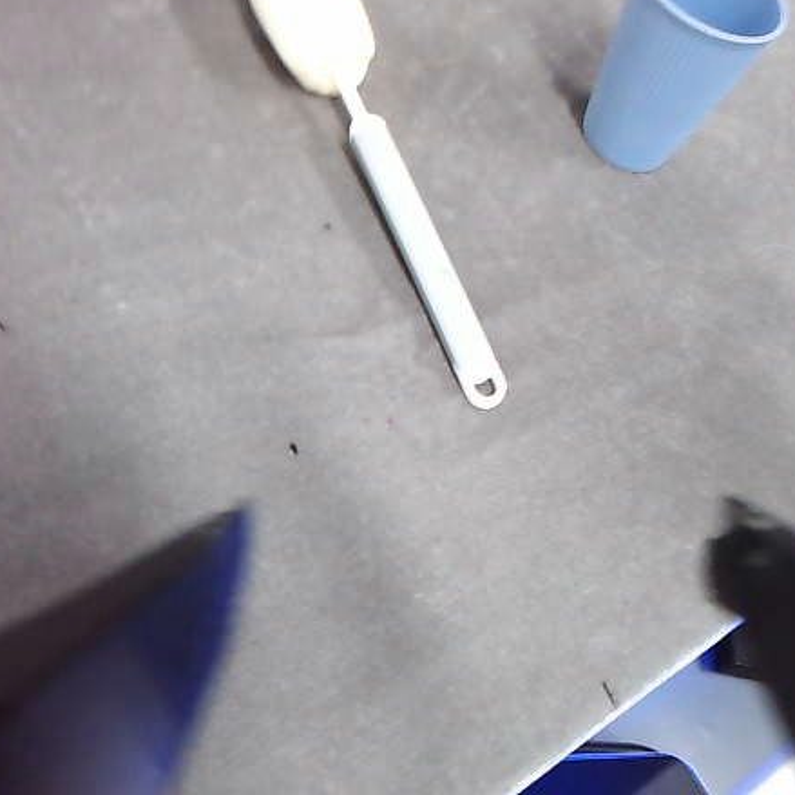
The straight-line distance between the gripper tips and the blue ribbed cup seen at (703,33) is 34.9 cm.
